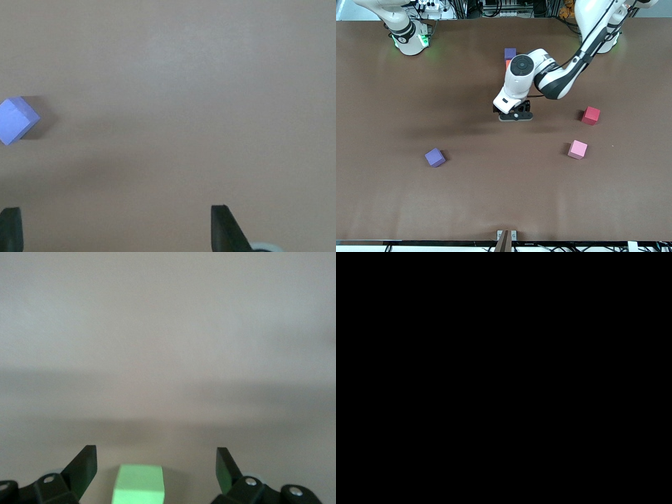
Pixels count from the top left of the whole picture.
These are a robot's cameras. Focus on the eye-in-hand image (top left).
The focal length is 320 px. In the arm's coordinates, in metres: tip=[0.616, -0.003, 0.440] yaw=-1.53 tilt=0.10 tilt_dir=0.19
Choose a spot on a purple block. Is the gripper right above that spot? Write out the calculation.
Purple block: pixel (12, 119)
Where the gripper would land: (134, 120)
Gap right in the image ≈ -0.209 m
Gap up in the image ≈ 0.012 m
Image right, in the arm's axes = (cos(yaw), sin(yaw)) = (cos(-1.53), sin(-1.53)) = (0.041, -0.999)
Image up, in the arm's axes = (-sin(yaw), cos(yaw)) = (0.999, 0.041)
Move = gap right × image right + gap up × image up = -0.209 × (0.041, -0.999) + 0.012 × (0.999, 0.041) = (0.003, 0.209) m
Goal = tip + move = (0.616, -0.003) + (0.003, 0.209) = (0.619, 0.206) m
Distance to move = √(0.003² + 0.209²) = 0.209 m
Lined up (within 0.02 m)? 0.209 ≥ 0.02, so no
